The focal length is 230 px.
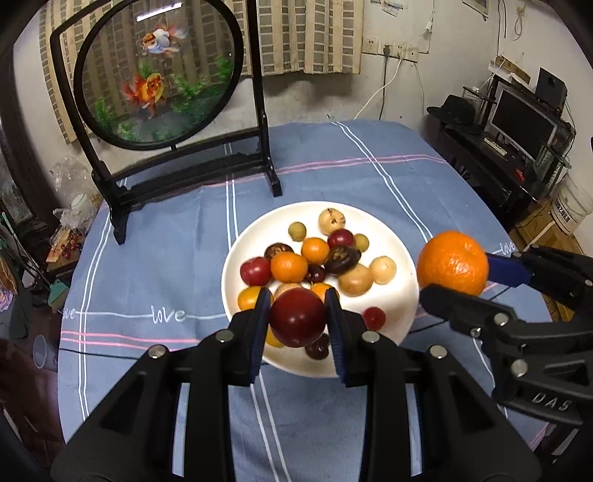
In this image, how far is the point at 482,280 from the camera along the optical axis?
89 millimetres

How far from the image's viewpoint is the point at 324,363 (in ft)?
0.727

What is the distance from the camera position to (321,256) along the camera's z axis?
295mm

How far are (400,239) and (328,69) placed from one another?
77.8cm

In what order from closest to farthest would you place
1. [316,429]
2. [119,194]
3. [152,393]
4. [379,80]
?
[152,393] → [316,429] → [119,194] → [379,80]

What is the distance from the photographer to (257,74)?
0.987 ft

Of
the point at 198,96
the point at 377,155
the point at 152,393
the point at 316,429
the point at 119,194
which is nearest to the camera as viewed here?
the point at 152,393

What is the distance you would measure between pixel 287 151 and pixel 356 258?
329 millimetres

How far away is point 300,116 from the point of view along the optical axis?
100.5 centimetres

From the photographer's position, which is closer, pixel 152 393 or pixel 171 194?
pixel 152 393

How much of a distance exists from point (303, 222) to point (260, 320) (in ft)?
0.869

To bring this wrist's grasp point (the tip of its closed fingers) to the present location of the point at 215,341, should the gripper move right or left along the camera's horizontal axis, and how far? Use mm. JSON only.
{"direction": "left", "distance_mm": 30}

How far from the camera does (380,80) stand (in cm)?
88.2

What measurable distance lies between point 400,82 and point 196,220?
1.168 meters

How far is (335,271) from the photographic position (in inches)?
10.65

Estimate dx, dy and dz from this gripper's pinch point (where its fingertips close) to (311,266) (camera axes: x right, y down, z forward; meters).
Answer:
(0.020, 0.005, 0.159)

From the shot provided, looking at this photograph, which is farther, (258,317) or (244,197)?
(244,197)

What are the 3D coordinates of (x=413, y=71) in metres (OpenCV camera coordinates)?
(0.612, -0.855, 0.840)

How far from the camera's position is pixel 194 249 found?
13.30 inches

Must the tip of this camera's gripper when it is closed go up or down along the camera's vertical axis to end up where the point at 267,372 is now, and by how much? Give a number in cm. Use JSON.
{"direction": "down", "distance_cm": 12.6}

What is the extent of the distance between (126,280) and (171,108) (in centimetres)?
29.8

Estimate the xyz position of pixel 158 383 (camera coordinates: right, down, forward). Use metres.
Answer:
(-0.042, 0.045, 0.049)

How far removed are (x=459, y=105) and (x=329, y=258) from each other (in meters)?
1.156

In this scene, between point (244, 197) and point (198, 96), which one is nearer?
point (198, 96)

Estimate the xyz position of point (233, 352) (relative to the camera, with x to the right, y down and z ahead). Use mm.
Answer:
(-23, 43, 73)

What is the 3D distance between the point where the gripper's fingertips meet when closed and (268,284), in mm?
171

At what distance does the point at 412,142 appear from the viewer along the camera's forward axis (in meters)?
0.520
